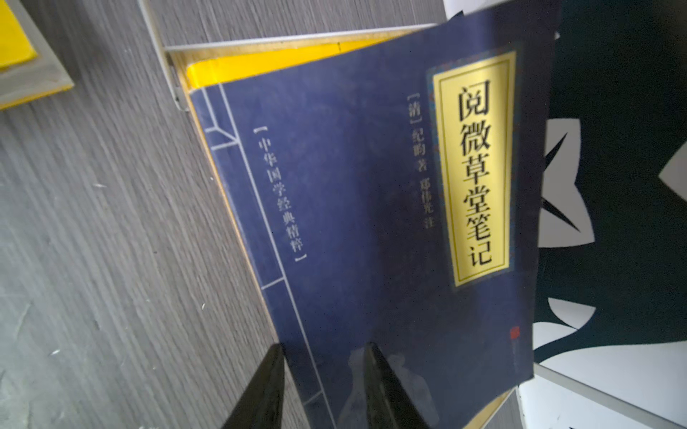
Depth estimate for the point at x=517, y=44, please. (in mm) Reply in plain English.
The point at x=517, y=44 sits 92 mm from the camera.
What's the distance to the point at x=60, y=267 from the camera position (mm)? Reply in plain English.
Judging by eye, the point at x=60, y=267 is 113 mm from the camera.
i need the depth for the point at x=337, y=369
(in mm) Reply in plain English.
The estimated depth of the point at x=337, y=369 from the camera is 97 mm.
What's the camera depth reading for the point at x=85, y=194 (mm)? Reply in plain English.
From where the picture was taken, the point at x=85, y=194 is about 117 mm away.
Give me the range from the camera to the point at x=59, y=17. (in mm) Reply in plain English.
In camera coordinates, the point at x=59, y=17 has a depth of 112 mm.
